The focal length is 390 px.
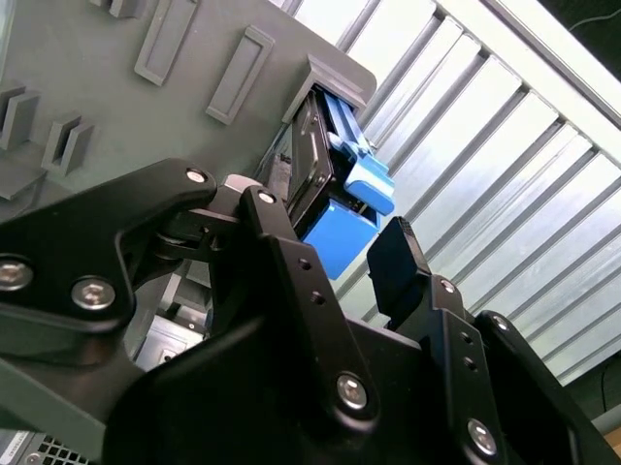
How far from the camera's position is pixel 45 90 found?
0.803ft

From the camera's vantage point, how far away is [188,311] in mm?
354

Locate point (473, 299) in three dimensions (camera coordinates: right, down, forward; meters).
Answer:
(0.153, 0.065, 0.357)

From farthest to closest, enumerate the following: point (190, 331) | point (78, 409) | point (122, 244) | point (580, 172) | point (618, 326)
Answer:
1. point (618, 326)
2. point (190, 331)
3. point (580, 172)
4. point (122, 244)
5. point (78, 409)

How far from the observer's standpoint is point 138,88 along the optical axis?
245 millimetres

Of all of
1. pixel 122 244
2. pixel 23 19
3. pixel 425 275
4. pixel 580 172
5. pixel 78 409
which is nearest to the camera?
pixel 78 409

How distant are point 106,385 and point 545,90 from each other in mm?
303

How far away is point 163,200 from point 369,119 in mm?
205

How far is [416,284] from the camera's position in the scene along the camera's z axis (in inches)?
4.84

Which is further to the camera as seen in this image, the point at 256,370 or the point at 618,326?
the point at 618,326

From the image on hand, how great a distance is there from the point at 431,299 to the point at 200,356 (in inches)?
2.69

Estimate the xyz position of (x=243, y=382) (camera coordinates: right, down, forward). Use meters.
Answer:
(-0.011, 0.026, 0.065)

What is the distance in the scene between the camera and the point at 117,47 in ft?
0.763

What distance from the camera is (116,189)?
8.8 centimetres

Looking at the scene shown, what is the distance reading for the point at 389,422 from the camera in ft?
0.227

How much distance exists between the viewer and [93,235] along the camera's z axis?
0.073 meters

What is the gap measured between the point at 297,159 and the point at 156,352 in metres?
0.253

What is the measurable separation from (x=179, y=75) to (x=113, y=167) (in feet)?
0.279

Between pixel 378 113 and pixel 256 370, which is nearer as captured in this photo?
pixel 256 370

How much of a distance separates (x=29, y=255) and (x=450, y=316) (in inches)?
3.59

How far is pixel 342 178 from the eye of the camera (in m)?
0.124

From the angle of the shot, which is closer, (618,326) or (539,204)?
(539,204)

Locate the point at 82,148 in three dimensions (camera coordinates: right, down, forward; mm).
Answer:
(-153, -55, 257)
